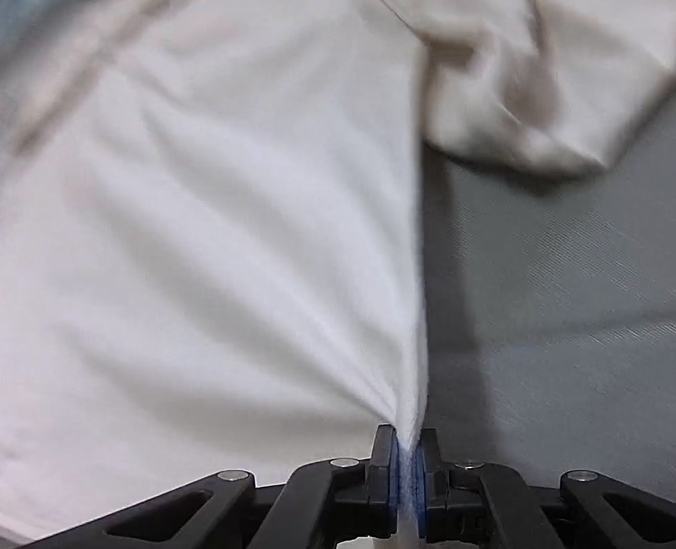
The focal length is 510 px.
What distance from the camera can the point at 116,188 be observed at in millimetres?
361

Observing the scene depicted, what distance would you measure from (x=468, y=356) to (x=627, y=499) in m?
0.14

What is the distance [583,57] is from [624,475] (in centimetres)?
20.8

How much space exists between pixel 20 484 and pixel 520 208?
0.39 m

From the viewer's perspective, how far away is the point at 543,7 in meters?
0.25

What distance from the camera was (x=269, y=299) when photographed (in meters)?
0.24

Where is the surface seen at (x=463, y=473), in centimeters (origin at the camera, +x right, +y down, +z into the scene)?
(2.4, 4.0, 9.5)

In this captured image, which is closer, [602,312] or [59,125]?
[602,312]

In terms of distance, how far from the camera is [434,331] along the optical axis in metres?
0.23

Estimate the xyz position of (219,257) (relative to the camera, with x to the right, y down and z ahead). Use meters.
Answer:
(-0.066, -0.010, 0.281)

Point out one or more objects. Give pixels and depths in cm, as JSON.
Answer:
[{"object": "white T-shirt", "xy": [194, 217], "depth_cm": 30.7}]

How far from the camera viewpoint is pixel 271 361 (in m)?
0.23

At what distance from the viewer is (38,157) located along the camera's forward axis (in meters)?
0.47

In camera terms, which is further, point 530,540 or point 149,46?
point 149,46

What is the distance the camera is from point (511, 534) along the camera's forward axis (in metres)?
0.07

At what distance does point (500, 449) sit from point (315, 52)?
26.6cm

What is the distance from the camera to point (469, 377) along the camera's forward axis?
211 mm

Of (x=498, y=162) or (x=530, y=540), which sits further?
(x=498, y=162)
